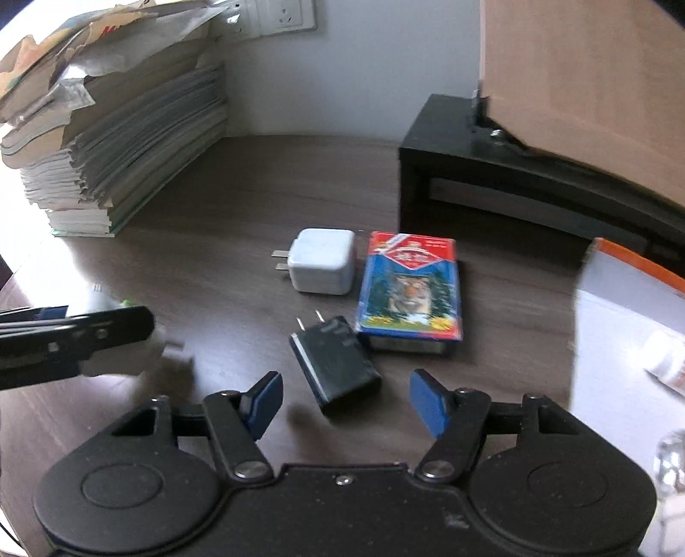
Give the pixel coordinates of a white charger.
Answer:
[321,266]

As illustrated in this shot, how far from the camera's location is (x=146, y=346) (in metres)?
0.148

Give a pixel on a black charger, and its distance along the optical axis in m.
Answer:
(336, 364), 0.158 m

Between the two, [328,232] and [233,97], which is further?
[233,97]

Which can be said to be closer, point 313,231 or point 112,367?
point 112,367

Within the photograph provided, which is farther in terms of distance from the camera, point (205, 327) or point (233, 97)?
point (233, 97)

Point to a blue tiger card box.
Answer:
(410,287)

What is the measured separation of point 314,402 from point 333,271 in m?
0.079

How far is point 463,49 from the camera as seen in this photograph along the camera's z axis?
0.883 ft

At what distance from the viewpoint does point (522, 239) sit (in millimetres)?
238

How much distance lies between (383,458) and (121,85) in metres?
0.428

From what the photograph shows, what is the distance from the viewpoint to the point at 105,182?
0.860ft

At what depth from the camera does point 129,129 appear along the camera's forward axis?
0.271m

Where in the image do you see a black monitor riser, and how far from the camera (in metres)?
(513, 184), 0.185 metres

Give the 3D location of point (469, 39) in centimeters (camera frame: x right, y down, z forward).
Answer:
(14.6, -30.2, 25.7)

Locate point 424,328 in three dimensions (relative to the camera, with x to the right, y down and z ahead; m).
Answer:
(0.044, 0.015, 0.170)

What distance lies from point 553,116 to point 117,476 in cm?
28.1

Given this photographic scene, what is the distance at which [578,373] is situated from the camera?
0.154m

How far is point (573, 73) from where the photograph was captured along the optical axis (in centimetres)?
15.3

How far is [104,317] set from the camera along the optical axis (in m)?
0.118

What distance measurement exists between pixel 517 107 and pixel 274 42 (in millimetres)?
352
